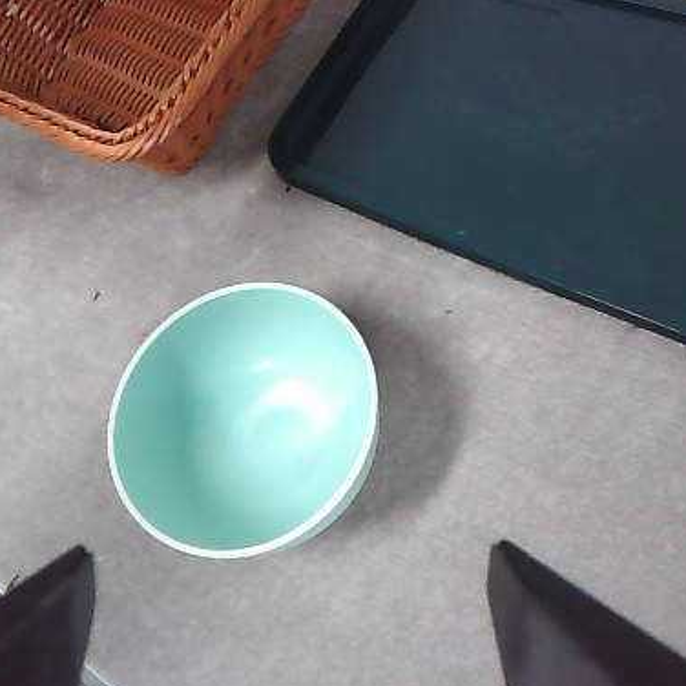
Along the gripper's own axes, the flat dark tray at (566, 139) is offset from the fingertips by 132mm to the right, 34mm up and 302mm forward.
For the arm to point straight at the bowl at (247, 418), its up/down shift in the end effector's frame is 92mm down.
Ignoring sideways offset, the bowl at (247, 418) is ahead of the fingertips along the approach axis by 258mm.
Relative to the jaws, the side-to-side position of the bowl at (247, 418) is 20mm to the left.
